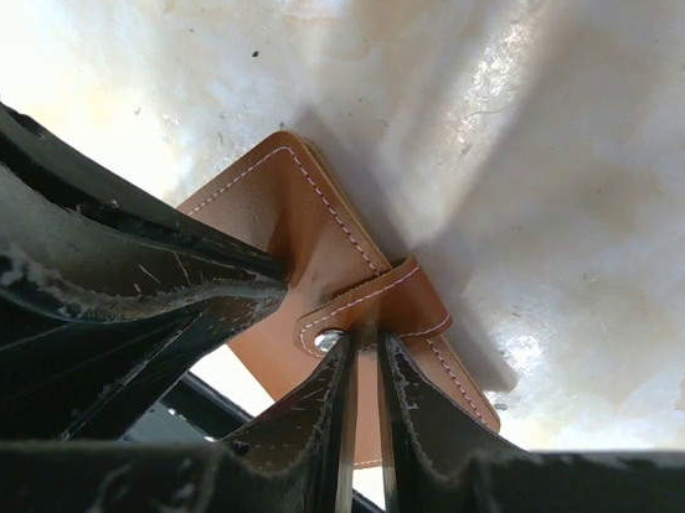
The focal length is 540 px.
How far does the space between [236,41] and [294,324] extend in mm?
79

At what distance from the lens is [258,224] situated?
0.492 ft

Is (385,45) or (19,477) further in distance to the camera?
(385,45)

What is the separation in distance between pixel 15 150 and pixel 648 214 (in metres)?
0.113

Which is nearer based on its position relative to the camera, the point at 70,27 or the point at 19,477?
the point at 19,477

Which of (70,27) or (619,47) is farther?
(70,27)

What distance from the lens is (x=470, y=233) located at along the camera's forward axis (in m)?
0.133

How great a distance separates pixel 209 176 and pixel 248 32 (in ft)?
0.158

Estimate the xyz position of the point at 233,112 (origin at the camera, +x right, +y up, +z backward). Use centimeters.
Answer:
(-2.9, 3.9, -14.9)

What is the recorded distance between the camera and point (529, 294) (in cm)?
13.4

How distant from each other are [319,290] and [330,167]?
3.4cm

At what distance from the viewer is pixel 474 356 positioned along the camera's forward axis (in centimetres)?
15.4

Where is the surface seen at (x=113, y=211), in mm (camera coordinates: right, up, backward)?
(-38, 7, -91)

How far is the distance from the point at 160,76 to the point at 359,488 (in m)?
0.175

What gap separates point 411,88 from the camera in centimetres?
12.1

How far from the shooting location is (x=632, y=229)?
11.2cm

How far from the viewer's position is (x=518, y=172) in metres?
0.118

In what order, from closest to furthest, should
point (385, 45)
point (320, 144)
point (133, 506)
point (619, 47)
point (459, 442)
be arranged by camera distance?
point (133, 506) → point (459, 442) → point (619, 47) → point (385, 45) → point (320, 144)

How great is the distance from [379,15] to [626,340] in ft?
0.315

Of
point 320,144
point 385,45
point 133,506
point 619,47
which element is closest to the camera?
point 133,506

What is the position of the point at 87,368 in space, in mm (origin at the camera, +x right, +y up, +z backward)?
(-46, -20, -99)

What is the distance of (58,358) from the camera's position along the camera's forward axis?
0.304 feet

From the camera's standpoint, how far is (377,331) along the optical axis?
14.4 cm
